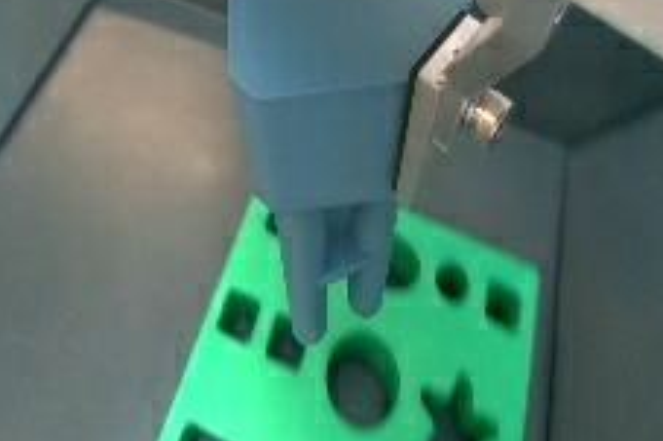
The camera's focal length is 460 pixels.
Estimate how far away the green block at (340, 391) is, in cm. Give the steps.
Physical size ≈ 23.9 cm
Edge pixels: (184, 376), (524, 410)
Size in the image = √((524 − 184)² + (410 − 376)²) = 342 px
Depth = focal length × physical size / size in the image = 460 × 23.9 / 342 = 32.1 cm
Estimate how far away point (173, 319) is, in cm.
38.7
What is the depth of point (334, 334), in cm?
33.7
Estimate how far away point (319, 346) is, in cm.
33.2
